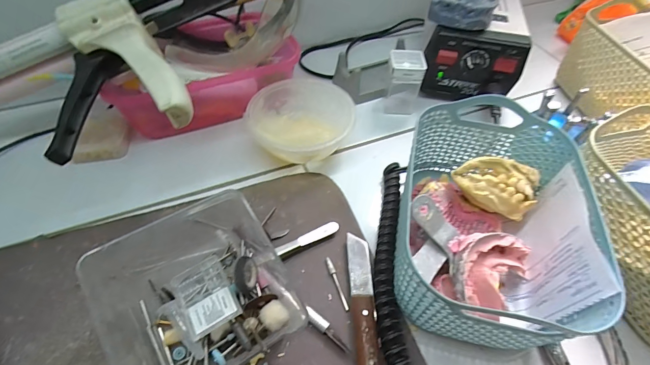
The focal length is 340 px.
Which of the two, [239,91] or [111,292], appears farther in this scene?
[239,91]

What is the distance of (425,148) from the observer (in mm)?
304

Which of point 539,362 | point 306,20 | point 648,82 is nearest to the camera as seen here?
point 539,362

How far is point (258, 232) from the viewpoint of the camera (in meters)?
0.26

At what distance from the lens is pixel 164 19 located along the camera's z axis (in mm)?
300

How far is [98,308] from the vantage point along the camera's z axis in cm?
20.7

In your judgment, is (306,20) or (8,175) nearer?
(8,175)

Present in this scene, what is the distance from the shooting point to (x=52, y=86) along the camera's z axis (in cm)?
30.0

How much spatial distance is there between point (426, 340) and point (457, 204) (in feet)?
0.37

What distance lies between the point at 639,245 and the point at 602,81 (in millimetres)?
219

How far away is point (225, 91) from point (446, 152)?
220 millimetres

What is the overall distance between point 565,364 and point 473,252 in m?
0.09

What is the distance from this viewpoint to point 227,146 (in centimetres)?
34.7

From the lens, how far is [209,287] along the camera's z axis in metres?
0.22

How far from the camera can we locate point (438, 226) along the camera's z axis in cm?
24.8

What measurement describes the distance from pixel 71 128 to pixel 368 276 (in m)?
0.25

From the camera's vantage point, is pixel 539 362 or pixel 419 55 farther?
pixel 419 55

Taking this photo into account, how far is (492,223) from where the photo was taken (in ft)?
0.90

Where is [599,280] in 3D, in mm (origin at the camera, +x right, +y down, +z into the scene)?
(158, 56, 194)

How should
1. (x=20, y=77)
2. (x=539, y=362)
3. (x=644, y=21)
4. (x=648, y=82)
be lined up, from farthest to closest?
(x=644, y=21) > (x=648, y=82) > (x=20, y=77) > (x=539, y=362)

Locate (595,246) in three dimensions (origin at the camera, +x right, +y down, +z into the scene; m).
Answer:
(0.161, 0.038, 0.201)

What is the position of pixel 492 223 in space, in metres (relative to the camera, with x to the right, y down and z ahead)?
(0.136, 0.033, 0.273)

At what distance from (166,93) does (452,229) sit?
0.23 meters
